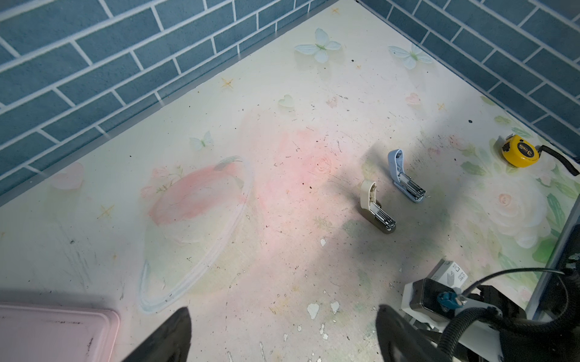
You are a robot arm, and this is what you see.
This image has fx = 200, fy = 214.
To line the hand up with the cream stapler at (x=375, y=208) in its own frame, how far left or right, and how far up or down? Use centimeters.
16.7 centimeters right and 9.0 centimeters down

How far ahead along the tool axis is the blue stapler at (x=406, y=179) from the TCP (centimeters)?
Approx. 29.3 centimeters

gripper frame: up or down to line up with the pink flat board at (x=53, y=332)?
Down

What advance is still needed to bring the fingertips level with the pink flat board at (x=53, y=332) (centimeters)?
Approx. 10.4 centimeters

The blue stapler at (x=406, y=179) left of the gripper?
No

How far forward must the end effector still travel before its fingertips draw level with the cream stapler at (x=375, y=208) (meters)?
Approx. 0.248 meters

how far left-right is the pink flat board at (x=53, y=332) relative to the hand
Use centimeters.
29.5 centimeters left

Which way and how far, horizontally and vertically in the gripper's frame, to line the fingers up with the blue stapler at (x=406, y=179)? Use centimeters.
24.0 centimeters right and 5.6 centimeters down

